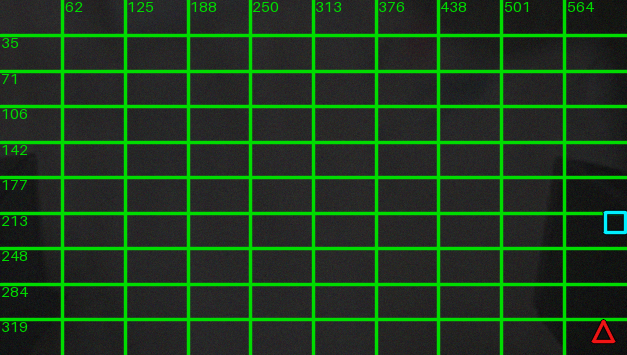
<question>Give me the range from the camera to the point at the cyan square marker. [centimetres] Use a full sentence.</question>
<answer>The camera is separated from the point at the cyan square marker by 9.3cm.</answer>
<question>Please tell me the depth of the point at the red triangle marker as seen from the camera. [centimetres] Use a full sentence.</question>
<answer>From the viewpoint of this photo, the point at the red triangle marker is 9.5cm away.</answer>
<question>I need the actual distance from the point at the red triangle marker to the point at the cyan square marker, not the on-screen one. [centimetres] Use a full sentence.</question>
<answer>The vector from the point at the red triangle marker to the point at the cyan square marker has a length of 1.4cm.</answer>
